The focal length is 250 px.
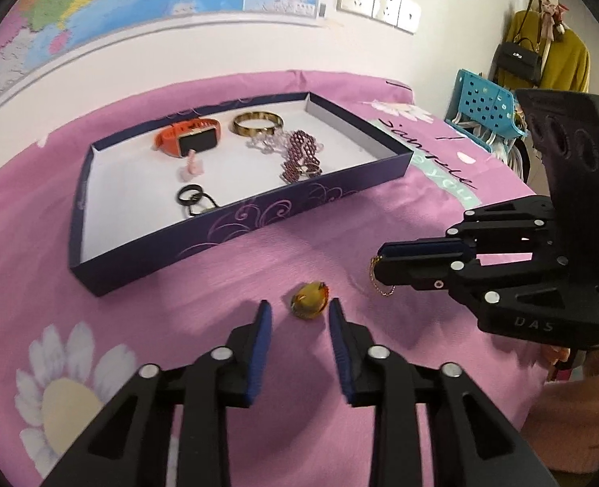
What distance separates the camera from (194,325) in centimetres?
12.0

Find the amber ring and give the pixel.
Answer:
(310, 305)

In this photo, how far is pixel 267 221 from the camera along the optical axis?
0.551 feet

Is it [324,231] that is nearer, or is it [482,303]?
[482,303]

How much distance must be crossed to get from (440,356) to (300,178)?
0.177 m

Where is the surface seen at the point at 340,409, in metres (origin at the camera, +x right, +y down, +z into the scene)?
(0.020, 0.082, 0.101)

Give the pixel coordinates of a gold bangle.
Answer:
(258, 124)

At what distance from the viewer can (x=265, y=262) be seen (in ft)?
0.500

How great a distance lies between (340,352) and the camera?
0.086 metres

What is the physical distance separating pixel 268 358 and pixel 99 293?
114 mm

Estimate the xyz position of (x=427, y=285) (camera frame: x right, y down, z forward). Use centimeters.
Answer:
(6.7, 2.2, 11.5)

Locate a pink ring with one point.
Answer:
(193, 168)

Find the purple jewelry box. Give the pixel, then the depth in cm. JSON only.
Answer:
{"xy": [233, 234], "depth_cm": 15.7}

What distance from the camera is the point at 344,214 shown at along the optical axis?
0.190 metres

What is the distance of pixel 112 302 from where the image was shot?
0.385 ft

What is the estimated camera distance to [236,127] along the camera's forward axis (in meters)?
0.251

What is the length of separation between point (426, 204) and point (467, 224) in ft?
0.299

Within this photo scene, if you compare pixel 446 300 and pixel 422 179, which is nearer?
pixel 446 300

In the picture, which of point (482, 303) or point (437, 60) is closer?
point (482, 303)

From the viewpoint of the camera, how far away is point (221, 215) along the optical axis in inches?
5.43

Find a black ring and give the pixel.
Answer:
[188,195]

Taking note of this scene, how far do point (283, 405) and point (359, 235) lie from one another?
125 millimetres

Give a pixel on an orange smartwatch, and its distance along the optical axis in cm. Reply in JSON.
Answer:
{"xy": [187, 140], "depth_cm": 20.6}
